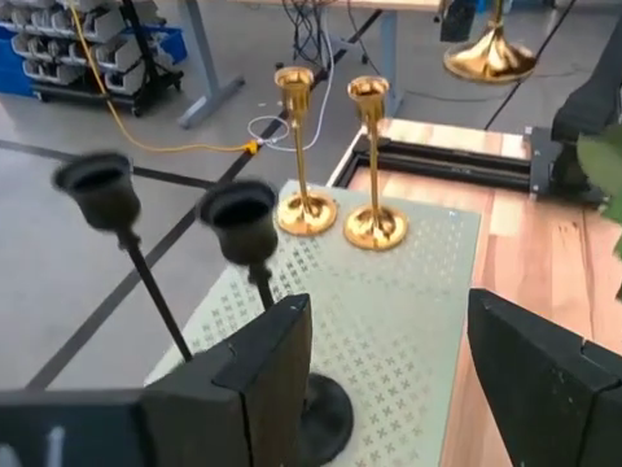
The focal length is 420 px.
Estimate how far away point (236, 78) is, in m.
2.936
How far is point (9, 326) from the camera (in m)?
1.581
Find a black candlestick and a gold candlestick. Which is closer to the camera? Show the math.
Black candlestick: at (93, 179), depth ~ 17.8 cm
Gold candlestick: at (375, 228), depth ~ 42.5 cm
Comparison: 17.8 < 42.5
Answer: black candlestick
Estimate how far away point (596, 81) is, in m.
0.597
